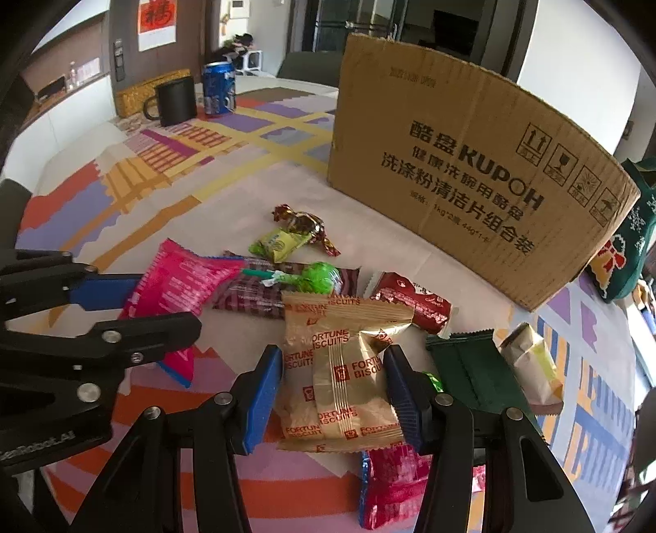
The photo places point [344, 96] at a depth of 15.7 centimeters.
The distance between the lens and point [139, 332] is 7.6 centimeters.
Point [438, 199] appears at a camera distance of 17.2 centimeters.
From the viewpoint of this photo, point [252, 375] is 8.7 centimeters away.
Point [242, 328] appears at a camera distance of 14.4 centimeters.
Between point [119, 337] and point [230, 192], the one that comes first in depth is point [119, 337].
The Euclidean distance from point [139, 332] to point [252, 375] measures 4.9 centimeters.
